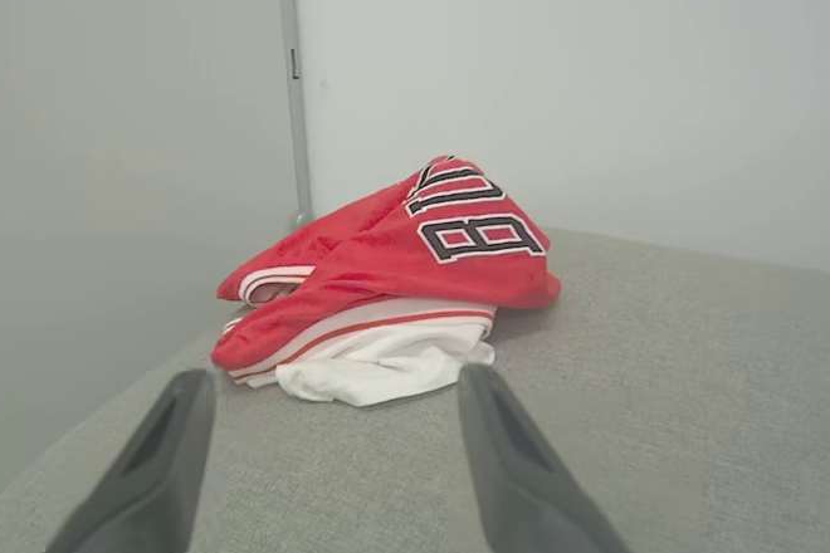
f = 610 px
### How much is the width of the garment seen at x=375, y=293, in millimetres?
about 198 millimetres

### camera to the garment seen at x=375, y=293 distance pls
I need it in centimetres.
about 35.2 centimetres

